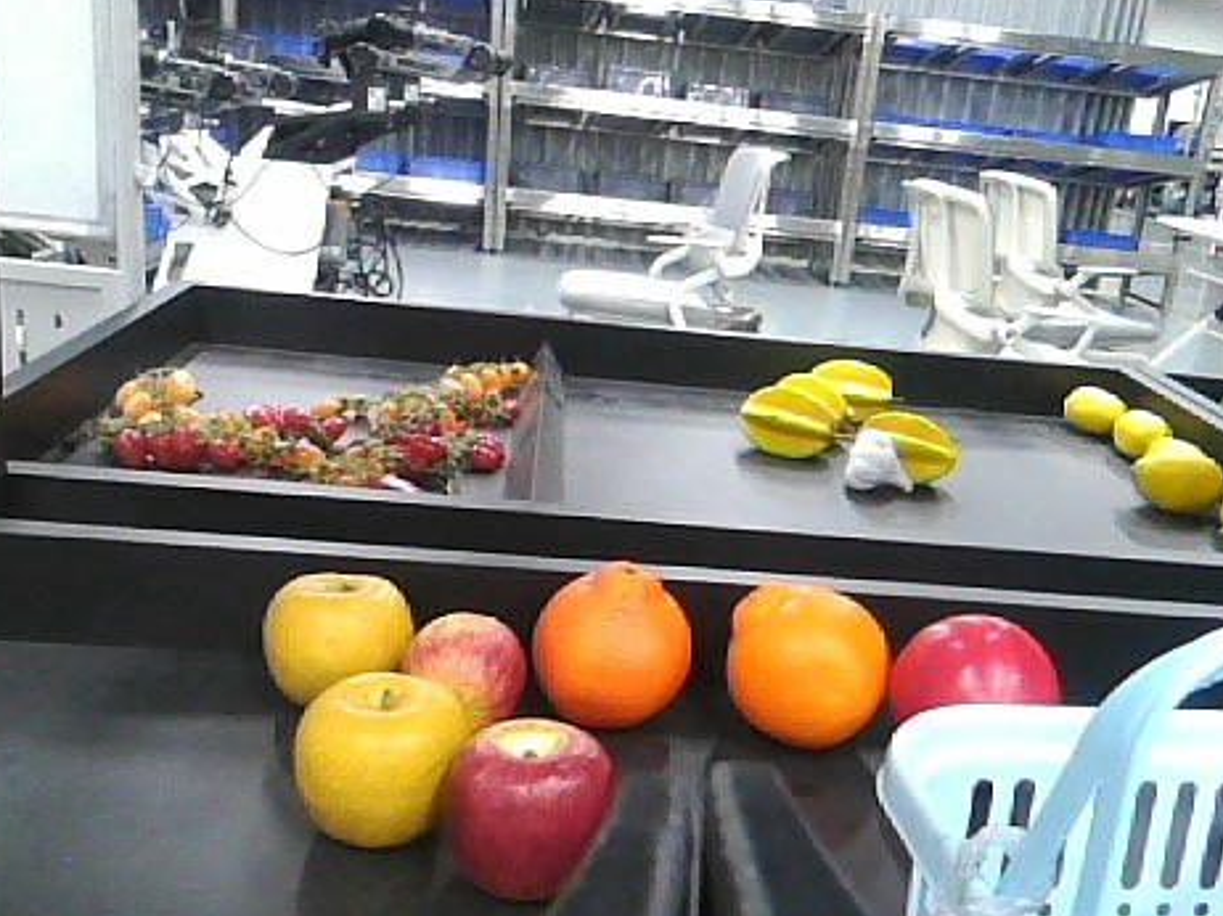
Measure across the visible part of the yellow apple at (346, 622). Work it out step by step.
Physical span ≈ 7.8 cm
Opposite edges: (266, 654), (403, 600)
Span in pixels = √((403 - 266)² + (654 - 600)²) = 147 px
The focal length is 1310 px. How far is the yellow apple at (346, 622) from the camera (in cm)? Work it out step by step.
Distance = focal length × physical span / span in pixels = 1310 × 7.8 / 147 = 69.5 cm
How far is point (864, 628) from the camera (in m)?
0.745
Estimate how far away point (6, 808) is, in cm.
61.0
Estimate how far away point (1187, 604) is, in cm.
86.5
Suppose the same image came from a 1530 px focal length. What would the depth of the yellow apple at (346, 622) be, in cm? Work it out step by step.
Distance = focal length × physical span / span in pixels = 1530 × 7.8 / 147 = 81.2 cm
